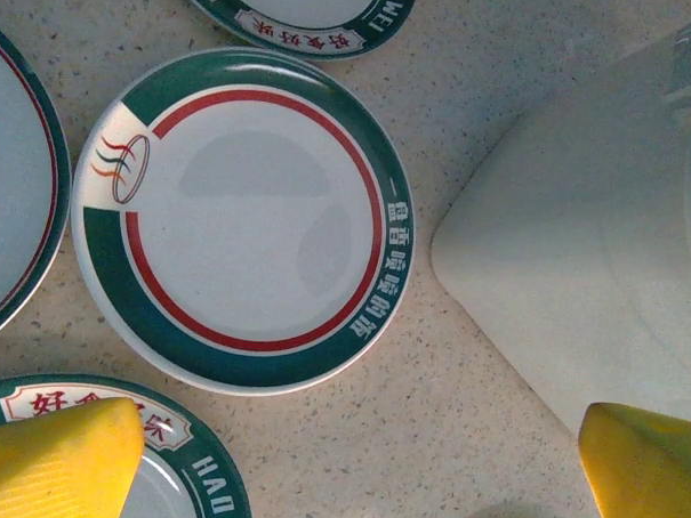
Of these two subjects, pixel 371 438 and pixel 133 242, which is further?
pixel 371 438

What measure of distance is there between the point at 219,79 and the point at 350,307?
142 mm

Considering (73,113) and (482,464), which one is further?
(482,464)

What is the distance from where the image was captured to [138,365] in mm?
217

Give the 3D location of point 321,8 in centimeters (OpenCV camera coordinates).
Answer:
(-1.5, -15.3, 27.1)

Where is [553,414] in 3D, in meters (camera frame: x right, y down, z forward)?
(0.163, 0.123, 0.343)

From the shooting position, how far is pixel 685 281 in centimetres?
14.2

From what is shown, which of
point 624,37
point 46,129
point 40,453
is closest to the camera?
point 40,453

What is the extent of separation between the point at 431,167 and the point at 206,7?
0.166 m

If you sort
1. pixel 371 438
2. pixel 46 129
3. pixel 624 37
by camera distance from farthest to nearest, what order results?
pixel 624 37 → pixel 371 438 → pixel 46 129

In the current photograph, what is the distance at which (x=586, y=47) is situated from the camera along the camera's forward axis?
39.4cm

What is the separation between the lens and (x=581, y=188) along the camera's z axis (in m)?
0.207

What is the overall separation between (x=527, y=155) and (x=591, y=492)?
28.8cm

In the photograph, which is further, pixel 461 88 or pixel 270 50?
pixel 461 88

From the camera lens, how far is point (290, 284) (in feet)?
0.823

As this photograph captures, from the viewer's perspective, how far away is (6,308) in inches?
7.10

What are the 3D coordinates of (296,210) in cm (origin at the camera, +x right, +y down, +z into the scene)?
(-2.8, -2.8, 25.7)

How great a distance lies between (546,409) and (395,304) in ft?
0.571

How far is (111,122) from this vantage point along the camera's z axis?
203mm

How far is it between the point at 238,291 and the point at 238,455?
8.7 cm

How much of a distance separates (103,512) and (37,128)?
176mm

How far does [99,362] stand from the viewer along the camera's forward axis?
0.210 metres

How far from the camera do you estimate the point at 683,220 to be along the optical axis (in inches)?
5.96
